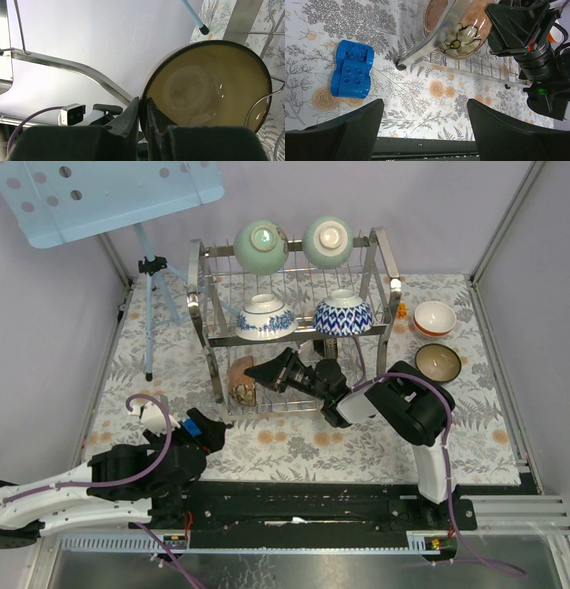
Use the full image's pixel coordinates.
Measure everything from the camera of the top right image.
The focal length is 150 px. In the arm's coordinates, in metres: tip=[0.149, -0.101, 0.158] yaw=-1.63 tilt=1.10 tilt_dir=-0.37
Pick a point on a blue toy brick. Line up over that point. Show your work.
Blue toy brick: at (352, 68)
Spot straight below the gripper: (386, 101)
Error right in the picture ≈ -0.065 m
Error up in the picture ≈ 0.049 m
Picture right, in the arm's axes = (cos(yaw), sin(yaw)) = (cos(-1.63), sin(-1.63)) = (-0.059, -0.998)
Picture up, in the arm's axes = (-sin(yaw), cos(yaw)) = (0.998, -0.059)
Move = error right * picture right + error up * picture up = -0.065 * (-0.059, -0.998) + 0.049 * (0.998, -0.059) = (0.053, 0.062) m
Target = tip + move = (0.149, -0.101) + (0.053, 0.062) = (0.202, -0.039) m
Length of the move = sqrt(0.053^2 + 0.062^2) = 0.082 m
Already lined up (within 0.02 m)? 0.082 >= 0.02, so no
